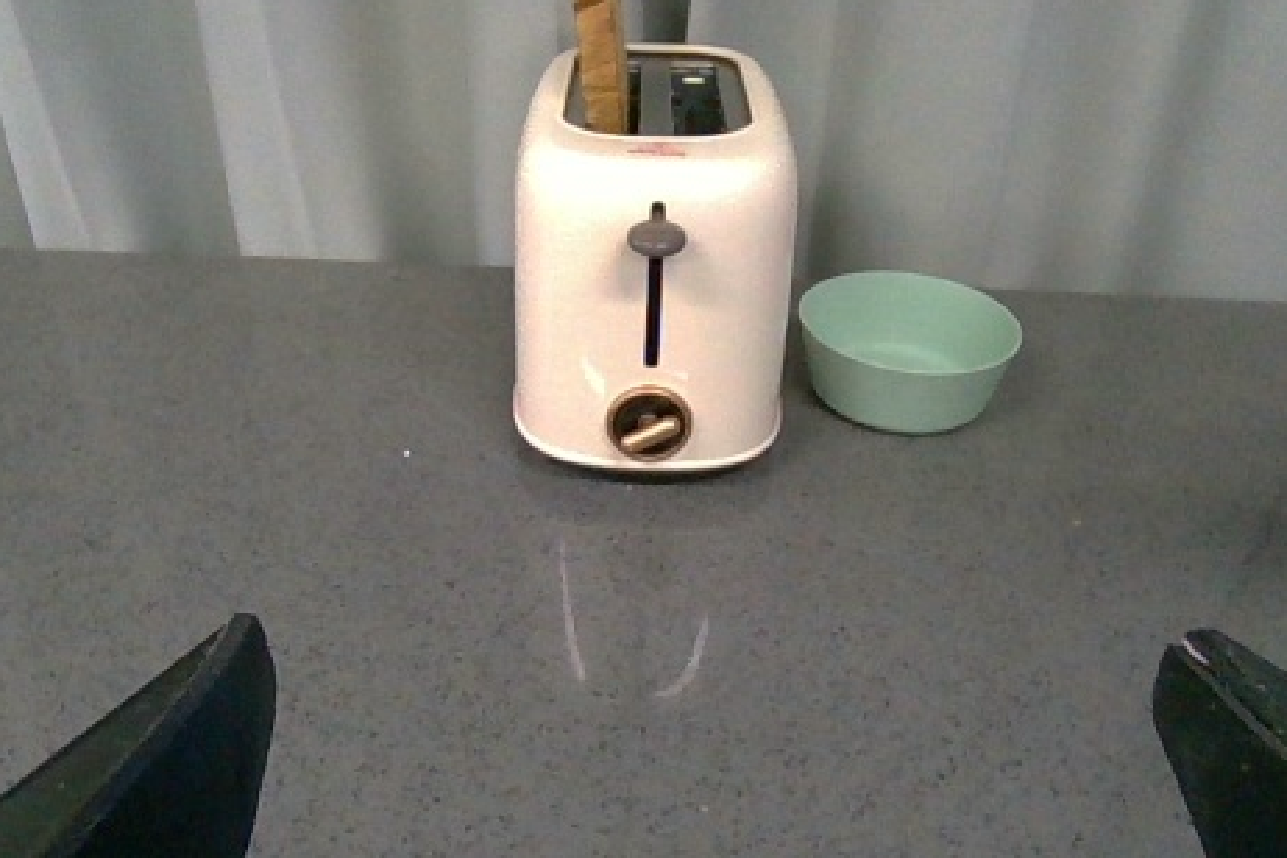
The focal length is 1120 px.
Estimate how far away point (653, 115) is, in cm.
53.6
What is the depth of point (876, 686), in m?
0.436
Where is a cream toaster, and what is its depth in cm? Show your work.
Location: (653, 232)
Edges: (515, 257), (791, 260)
Apparent span = √((791 − 515)² + (260 − 257)²) = 276 px
Physical span ≈ 12.2 cm
Distance = focal length × physical span ÷ apparent span = 1120 × 12.2 ÷ 276 = 49.5 cm
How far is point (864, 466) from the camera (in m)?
0.571
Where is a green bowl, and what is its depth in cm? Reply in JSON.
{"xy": [920, 335], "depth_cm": 66.6}
